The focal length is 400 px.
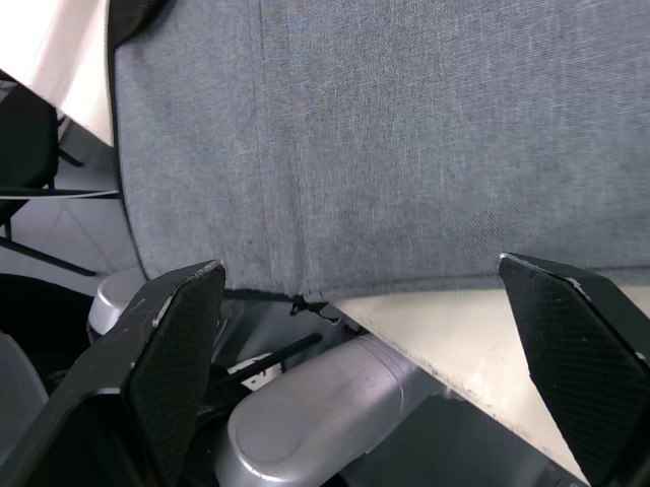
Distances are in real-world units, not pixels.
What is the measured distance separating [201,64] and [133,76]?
53 millimetres

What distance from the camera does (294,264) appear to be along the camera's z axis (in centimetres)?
14.7

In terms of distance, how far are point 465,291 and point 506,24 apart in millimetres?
78

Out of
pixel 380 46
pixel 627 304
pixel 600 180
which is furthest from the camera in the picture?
pixel 380 46

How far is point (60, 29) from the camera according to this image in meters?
0.35

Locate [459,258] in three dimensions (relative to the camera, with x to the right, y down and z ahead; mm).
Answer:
(40, 5, 120)

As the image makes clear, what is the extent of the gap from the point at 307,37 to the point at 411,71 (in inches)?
1.60

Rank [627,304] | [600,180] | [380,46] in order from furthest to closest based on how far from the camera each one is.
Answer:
[380,46]
[600,180]
[627,304]

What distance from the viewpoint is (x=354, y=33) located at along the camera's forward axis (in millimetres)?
127

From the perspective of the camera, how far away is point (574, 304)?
0.240 ft

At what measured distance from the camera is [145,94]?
0.633ft

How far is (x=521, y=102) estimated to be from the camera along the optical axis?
0.10 m

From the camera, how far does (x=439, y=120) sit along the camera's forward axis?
117 mm

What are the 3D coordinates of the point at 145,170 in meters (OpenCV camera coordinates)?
(-0.086, -0.034, 0.191)

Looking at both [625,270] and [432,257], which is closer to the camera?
[625,270]

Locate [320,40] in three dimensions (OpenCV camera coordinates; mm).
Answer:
(-2, -67, 134)

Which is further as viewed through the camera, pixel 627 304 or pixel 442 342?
pixel 442 342

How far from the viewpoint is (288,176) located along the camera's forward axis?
144mm

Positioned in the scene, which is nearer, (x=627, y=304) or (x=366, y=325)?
(x=627, y=304)

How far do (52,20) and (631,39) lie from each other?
44.0 cm

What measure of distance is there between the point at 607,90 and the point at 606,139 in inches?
0.44

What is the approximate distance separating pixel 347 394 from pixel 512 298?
0.30 metres

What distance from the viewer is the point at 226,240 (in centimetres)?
15.9
